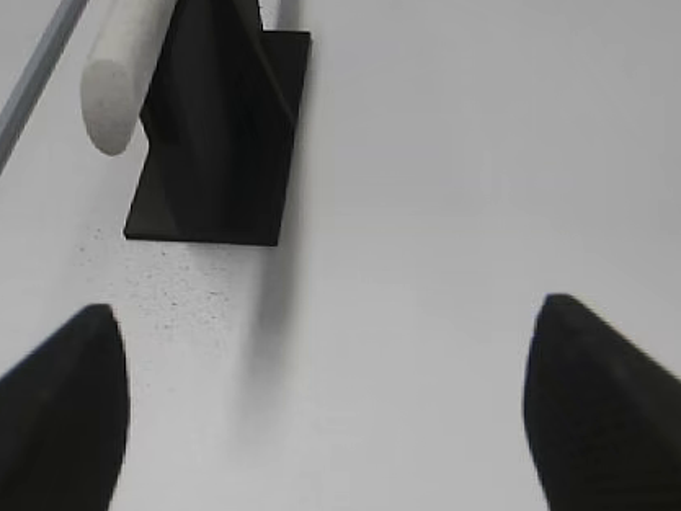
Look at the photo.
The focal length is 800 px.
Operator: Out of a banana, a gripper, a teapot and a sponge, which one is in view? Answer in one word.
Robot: Gripper
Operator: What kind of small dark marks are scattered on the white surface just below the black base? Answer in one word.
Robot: Specks
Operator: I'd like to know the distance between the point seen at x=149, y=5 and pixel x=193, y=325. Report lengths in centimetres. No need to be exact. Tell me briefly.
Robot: Somewhere around 15 cm.
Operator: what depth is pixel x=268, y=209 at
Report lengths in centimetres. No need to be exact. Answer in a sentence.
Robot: I'd estimate 41 cm.
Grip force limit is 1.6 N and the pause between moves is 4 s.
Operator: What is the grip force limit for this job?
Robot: The grip force limit is 1.6 N.
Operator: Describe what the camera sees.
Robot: A mostly bare white surface fills the view, with a black stand-like object on a flat base at the upper left. A pale, round-ended bar and a thin grey rod are near it at the top left. Two dark, blurry gripper fingers show at the lower left and lower right.
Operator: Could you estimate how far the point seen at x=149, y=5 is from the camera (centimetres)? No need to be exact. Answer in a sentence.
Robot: The depth is 28 cm.
